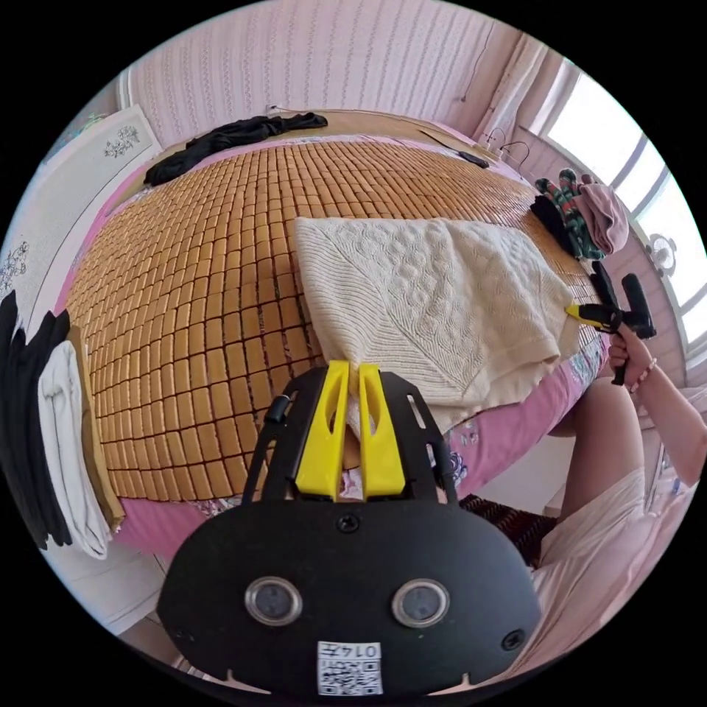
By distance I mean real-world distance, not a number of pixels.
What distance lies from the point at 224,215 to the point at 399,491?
0.498m

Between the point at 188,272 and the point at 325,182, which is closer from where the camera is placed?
the point at 188,272

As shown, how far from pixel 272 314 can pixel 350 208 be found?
28.0 cm

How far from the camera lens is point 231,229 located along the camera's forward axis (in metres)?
0.291

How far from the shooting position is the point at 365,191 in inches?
14.77

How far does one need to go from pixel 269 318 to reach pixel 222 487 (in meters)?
0.213

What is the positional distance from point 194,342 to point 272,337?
11.3 centimetres

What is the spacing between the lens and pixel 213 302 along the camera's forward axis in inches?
9.61

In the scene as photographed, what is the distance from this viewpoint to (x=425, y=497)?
0.056 m

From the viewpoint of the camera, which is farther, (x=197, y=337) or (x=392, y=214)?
(x=392, y=214)

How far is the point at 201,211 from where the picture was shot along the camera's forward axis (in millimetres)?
308

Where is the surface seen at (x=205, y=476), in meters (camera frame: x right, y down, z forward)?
(-0.177, 0.134, 0.181)

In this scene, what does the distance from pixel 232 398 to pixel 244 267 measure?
193 mm

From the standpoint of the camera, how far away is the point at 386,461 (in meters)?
0.068

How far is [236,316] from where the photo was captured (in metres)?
0.241

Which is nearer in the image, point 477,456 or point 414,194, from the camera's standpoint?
point 477,456

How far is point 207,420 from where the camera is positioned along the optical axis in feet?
0.663

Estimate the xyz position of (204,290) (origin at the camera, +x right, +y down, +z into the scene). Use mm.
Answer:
(-227, -106, 249)

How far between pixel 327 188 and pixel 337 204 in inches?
3.04

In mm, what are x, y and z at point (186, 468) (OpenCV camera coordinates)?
(-204, 127, 179)

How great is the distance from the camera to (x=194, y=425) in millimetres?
197
